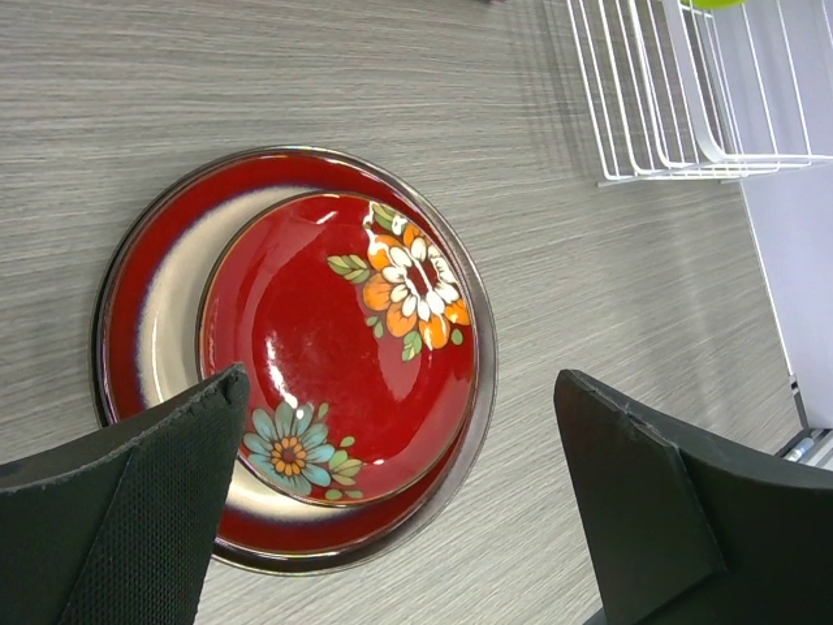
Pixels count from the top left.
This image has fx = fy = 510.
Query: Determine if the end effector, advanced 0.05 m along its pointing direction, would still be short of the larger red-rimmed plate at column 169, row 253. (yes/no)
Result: Yes.
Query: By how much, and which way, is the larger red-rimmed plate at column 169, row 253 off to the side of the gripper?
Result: 0.106 m to the left.
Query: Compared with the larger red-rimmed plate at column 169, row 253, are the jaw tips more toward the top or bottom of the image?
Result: Bottom.
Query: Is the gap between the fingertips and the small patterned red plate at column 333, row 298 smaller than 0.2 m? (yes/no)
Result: Yes.
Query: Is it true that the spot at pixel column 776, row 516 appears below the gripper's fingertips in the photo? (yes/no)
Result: Yes.
